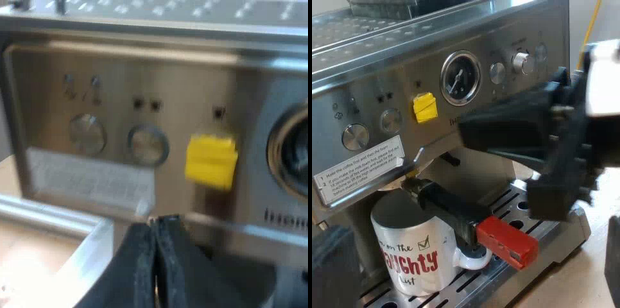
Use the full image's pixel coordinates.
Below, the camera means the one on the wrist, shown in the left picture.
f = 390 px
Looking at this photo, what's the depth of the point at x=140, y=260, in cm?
8.1
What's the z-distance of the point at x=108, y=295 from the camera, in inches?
2.7
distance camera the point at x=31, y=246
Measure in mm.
516
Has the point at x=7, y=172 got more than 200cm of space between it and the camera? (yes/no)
No.
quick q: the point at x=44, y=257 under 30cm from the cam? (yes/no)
No.
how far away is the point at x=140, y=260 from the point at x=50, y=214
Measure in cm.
51.4
